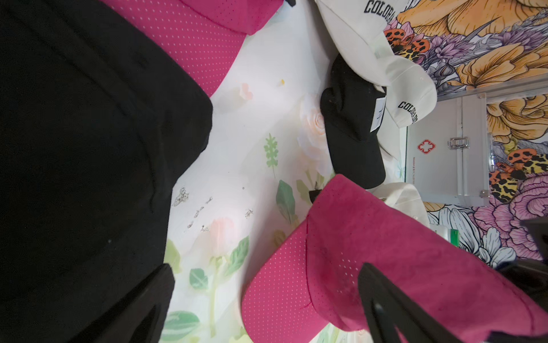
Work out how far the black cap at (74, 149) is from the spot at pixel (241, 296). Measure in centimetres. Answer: 17.3
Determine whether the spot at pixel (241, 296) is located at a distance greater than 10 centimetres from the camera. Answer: Yep.
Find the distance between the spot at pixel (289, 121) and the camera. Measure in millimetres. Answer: 244
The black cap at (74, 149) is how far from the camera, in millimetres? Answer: 110
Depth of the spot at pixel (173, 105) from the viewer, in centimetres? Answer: 14.2
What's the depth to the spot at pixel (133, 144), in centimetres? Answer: 12.7
